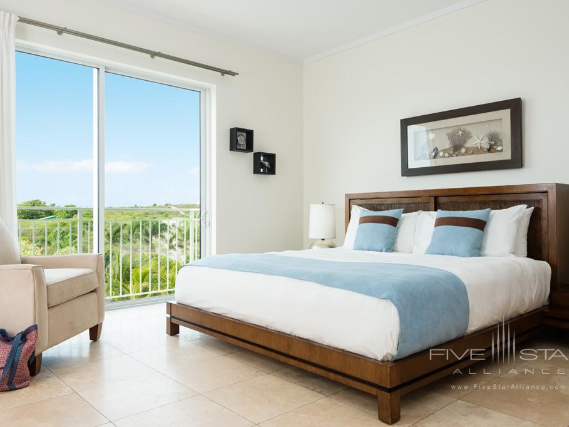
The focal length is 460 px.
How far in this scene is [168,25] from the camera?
4.50 metres

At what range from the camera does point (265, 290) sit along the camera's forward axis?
2619mm

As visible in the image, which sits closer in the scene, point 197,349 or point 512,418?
point 512,418

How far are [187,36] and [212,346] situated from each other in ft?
10.4

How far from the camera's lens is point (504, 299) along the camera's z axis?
2696 millimetres

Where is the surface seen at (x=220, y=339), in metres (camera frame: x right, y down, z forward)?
(-0.44, 0.87, 3.13)

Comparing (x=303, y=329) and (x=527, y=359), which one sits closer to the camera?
(x=303, y=329)

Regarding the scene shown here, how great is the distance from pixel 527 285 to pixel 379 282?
143 cm

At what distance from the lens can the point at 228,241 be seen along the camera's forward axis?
500cm

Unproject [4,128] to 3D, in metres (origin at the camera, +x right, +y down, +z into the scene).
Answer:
(-2.14, -0.65, 3.49)

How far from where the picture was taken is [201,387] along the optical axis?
2377 mm

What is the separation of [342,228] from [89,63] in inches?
122

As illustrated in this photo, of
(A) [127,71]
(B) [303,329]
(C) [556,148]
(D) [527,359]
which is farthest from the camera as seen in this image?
(A) [127,71]

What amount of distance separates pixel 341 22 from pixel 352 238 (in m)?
2.18

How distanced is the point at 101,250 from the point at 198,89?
2010mm

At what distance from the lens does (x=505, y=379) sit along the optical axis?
2.50 m

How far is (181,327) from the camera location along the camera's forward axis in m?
3.71

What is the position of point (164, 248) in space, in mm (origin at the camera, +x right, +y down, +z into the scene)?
(-1368, 403, 5183)

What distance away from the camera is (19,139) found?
3914 mm

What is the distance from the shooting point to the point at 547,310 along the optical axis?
3128 millimetres

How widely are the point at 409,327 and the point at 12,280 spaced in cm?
208

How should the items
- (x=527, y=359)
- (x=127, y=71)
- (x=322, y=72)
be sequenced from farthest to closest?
(x=322, y=72) → (x=127, y=71) → (x=527, y=359)

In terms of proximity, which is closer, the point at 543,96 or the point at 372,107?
the point at 543,96
